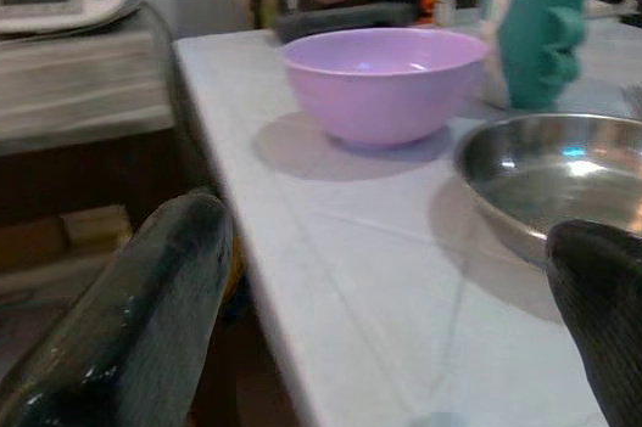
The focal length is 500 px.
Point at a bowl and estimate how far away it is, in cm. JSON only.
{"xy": [375, 85], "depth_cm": 29.6}
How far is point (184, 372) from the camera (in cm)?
7.6
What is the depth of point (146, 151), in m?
0.46
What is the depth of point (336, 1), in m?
0.72
